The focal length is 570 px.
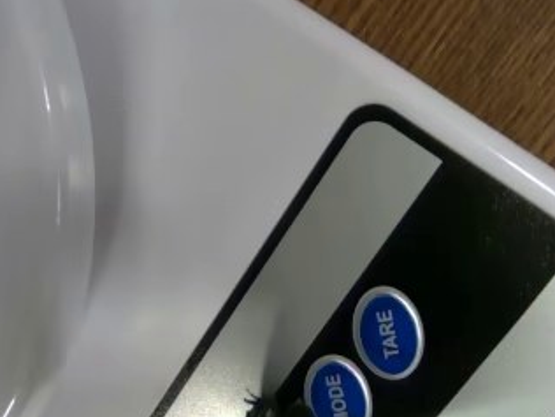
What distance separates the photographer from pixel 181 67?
0.09m

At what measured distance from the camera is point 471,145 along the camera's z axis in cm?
8.3

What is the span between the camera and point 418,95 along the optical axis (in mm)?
84

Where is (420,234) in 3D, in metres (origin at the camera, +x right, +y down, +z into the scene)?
(0.022, 0.004, 0.086)

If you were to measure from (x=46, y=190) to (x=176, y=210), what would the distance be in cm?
2.0

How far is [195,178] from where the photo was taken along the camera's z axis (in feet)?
0.30

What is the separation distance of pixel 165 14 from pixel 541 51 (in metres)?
0.06

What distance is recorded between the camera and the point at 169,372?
0.10m

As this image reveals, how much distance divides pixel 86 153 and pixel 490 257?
0.06 metres

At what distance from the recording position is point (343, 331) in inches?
3.59

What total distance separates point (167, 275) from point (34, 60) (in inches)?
1.51

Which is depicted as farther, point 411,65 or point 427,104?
point 411,65

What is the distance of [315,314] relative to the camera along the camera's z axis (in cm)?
9.1

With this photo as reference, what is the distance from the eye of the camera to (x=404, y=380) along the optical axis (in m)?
0.09

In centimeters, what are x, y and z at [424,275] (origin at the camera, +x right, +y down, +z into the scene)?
(2.3, 1.0, 8.7)

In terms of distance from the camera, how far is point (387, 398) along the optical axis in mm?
92

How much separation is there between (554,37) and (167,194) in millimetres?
70

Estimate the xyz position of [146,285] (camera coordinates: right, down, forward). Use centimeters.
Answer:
(-2.2, 1.3, 9.6)

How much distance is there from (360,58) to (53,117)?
4.6 cm
